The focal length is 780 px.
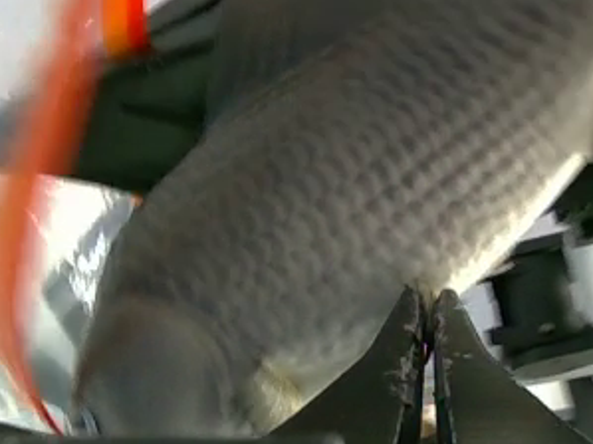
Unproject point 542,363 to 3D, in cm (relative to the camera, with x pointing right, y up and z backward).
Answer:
(17.5, -10.1, -53.6)

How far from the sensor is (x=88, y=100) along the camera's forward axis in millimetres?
200

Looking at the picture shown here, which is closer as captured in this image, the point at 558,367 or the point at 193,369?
the point at 193,369

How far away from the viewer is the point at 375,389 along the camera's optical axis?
0.096 meters

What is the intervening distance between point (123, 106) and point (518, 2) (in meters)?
0.107

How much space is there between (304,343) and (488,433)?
0.070 metres

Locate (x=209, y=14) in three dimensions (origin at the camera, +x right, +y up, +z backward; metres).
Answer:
(-0.022, 0.054, -0.204)

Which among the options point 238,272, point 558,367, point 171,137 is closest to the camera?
point 238,272

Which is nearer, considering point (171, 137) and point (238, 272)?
point (238, 272)

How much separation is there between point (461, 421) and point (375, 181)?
63 millimetres

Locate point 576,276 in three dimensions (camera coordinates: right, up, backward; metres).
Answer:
(0.191, -0.037, -0.511)

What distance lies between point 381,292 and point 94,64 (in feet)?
0.325

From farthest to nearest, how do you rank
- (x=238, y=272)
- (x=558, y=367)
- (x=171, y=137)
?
(x=558, y=367)
(x=171, y=137)
(x=238, y=272)

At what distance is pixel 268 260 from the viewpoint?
14.3 cm

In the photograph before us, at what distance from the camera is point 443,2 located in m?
0.137

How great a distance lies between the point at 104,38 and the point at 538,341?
42.2 cm

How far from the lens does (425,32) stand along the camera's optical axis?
13.7 cm

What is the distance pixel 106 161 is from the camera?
20.7 centimetres

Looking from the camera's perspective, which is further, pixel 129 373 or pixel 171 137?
pixel 171 137

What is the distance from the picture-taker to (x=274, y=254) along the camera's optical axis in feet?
0.470

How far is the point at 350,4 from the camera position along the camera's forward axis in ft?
0.476

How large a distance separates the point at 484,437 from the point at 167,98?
14.4cm

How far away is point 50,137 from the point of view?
0.662 feet
